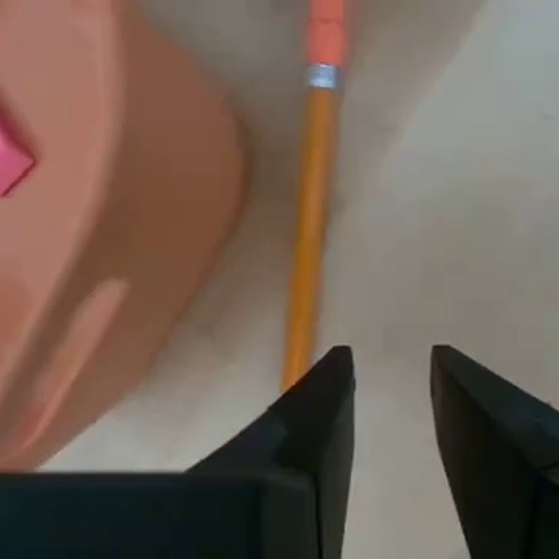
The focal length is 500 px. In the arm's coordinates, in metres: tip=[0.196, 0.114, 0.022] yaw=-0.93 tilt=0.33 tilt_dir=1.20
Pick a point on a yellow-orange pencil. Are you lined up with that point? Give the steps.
Yellow-orange pencil: at (311, 233)
Spot straight below the gripper: (405, 345)
Offset right in the picture ≈ -0.024 m
Offset up in the picture ≈ 0.031 m
Picture right, in the arm's axes = (cos(yaw), sin(yaw)) = (cos(-0.93), sin(-0.93)) = (0.598, -0.802)
Picture up, in the arm's axes = (-sin(yaw), cos(yaw)) = (0.802, 0.598)
Move = offset right × picture right + offset up × picture up = -0.024 × (0.598, -0.802) + 0.031 × (0.802, 0.598) = (0.011, 0.038) m
Target = tip + move = (0.196, 0.114) + (0.011, 0.038) = (0.207, 0.152) m
Length of the move = √(0.011² + 0.038²) = 0.040 m
Lined up (within 0.02 m)? 0.040 ≥ 0.02, so no
